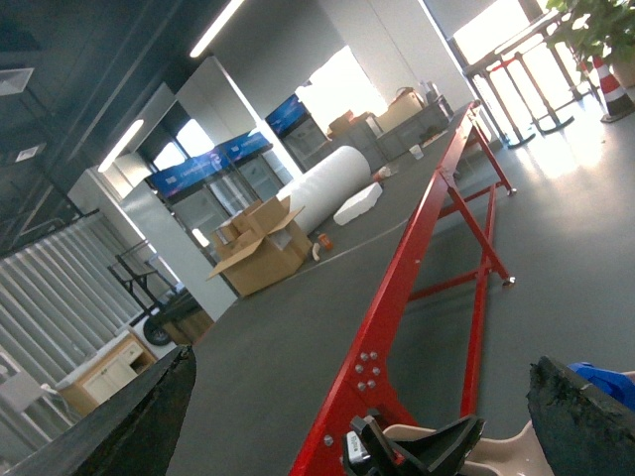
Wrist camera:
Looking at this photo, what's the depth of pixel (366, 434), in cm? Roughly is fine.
33 cm
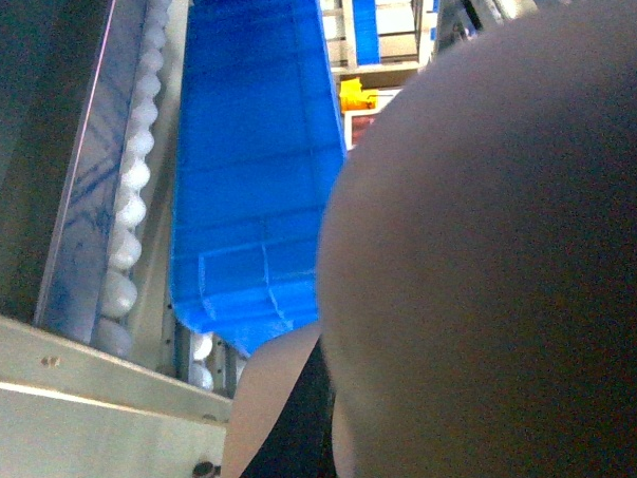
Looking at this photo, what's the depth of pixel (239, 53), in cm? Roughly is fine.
48 cm
